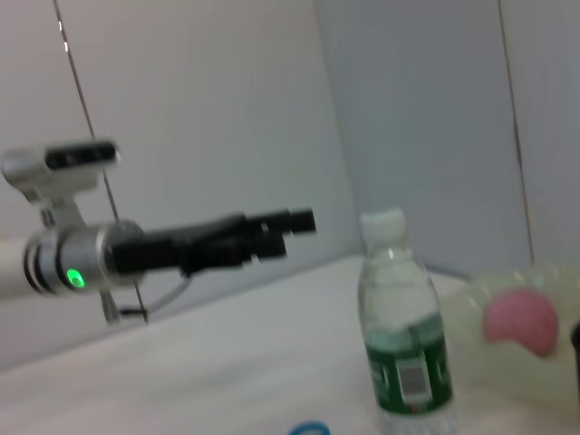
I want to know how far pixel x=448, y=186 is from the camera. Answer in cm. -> Approx. 72.4 centimetres.
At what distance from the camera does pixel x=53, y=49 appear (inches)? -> Approx. 29.3 inches.
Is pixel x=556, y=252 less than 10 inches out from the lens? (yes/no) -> No.
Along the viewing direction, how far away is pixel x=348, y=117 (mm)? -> Approx. 906 millimetres.
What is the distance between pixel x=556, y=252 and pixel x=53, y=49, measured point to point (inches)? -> Approx. 26.6 inches.
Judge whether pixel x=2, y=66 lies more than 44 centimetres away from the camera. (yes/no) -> Yes.
